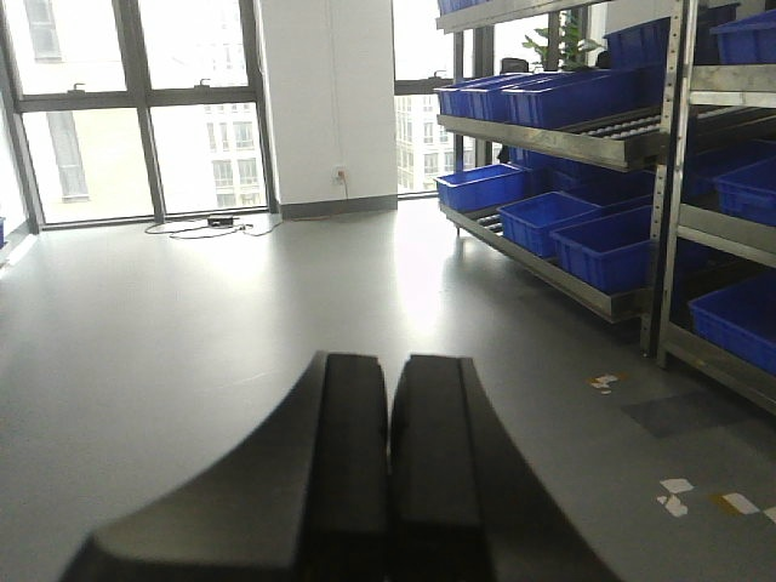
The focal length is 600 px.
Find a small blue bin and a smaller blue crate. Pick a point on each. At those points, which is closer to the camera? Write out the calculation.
Small blue bin: at (604, 267), depth ≈ 204.1 cm
Smaller blue crate: at (526, 233), depth ≈ 256.6 cm
Compare the depths: 204.1 < 256.6
Closer: small blue bin
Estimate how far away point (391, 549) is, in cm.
7.3
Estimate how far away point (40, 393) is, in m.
1.996
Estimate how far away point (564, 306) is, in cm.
247.5
